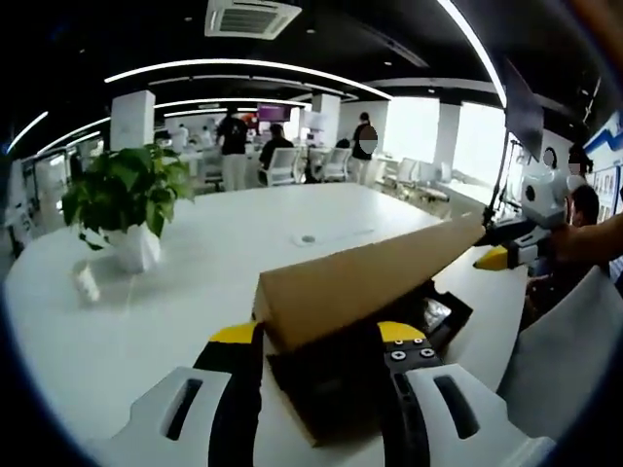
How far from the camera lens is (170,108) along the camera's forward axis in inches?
164.50

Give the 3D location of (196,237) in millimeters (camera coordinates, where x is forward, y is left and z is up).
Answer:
(539, 365, -15)

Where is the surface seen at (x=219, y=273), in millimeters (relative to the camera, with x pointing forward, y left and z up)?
(416, 220, -91)

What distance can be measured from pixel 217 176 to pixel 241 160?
0.515 m

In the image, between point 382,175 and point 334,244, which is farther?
point 382,175

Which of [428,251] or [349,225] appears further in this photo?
[349,225]

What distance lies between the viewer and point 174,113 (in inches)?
172.95

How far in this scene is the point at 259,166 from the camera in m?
2.779

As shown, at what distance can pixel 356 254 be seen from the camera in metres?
0.125

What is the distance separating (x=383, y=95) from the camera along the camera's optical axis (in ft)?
15.654

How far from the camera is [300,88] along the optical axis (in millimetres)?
5346

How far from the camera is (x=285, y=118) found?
3143 mm

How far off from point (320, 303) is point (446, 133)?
556.3cm

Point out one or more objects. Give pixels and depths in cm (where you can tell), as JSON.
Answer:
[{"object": "leafy plant", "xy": [127, 190]}, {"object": "large white bench", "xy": [321, 209], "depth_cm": 82.8}]

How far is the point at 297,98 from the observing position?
241.10 inches

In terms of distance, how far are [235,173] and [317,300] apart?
293.5 centimetres

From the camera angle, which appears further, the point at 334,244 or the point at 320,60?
the point at 320,60

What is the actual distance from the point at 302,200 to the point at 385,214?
1.216 ft
